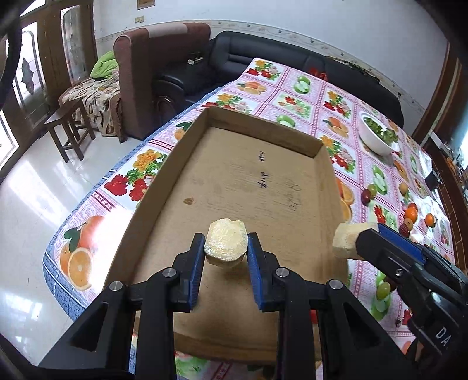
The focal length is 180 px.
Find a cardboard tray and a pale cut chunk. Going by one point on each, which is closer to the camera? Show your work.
Cardboard tray: at (262, 173), depth ≈ 24.2 cm
Pale cut chunk: at (226, 238), depth ≈ 11.5 cm
Compare the depths: 11.5 < 24.2
Closer to the camera: pale cut chunk
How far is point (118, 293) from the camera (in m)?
0.060
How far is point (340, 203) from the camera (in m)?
0.187
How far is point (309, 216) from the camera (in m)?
0.211
